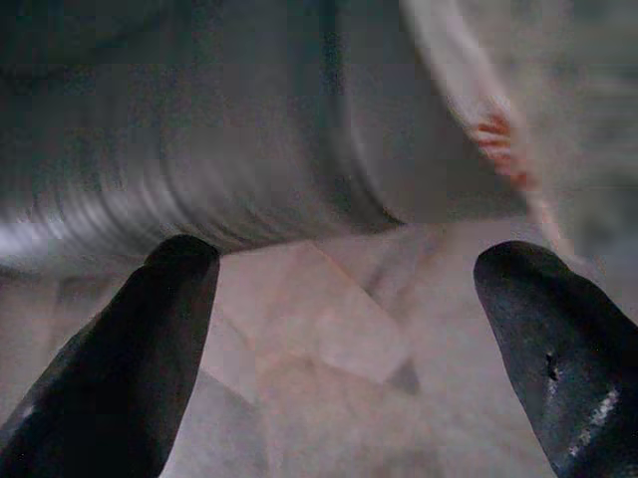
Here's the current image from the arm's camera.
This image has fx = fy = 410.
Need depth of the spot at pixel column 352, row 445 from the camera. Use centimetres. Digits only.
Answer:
64.3
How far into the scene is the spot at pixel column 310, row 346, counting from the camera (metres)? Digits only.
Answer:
0.701
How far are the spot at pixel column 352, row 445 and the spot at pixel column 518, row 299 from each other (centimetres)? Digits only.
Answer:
64.3
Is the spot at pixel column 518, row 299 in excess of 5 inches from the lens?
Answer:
no
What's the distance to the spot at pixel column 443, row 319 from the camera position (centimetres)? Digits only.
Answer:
59.4
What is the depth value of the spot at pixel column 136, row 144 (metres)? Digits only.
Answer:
0.286
